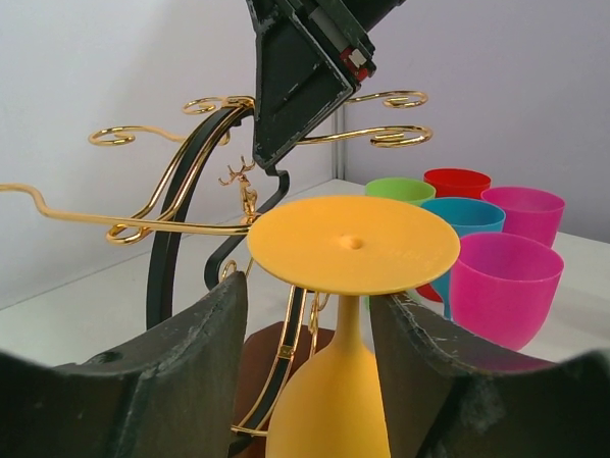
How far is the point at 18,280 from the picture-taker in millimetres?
603

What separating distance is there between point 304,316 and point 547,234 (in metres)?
0.30

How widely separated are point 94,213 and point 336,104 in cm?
55.7

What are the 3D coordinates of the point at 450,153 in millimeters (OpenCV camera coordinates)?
(322, -167, 870)

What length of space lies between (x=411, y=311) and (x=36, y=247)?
669mm

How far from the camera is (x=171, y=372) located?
6.9cm

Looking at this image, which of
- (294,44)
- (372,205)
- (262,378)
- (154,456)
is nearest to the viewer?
(154,456)

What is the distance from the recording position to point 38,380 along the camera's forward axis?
41 mm

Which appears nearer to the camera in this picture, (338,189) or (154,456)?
(154,456)

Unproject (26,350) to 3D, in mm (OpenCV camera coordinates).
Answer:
(-342, 149, 487)

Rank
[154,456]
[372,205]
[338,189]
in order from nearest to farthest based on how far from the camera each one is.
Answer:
1. [154,456]
2. [372,205]
3. [338,189]

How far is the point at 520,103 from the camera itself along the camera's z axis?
0.74m

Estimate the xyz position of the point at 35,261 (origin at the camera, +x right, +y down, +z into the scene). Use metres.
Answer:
(-0.415, 0.050, 0.613)

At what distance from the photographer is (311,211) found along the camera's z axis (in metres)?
0.16

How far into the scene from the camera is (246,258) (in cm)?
67.8

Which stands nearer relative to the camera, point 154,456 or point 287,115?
point 154,456

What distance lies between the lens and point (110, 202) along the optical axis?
2.203ft

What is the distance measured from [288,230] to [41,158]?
58.7 cm

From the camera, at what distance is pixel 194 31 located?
696 mm

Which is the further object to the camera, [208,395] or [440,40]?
[440,40]

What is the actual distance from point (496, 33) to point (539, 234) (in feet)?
1.68

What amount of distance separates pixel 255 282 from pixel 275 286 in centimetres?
3.6

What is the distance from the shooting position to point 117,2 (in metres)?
0.60
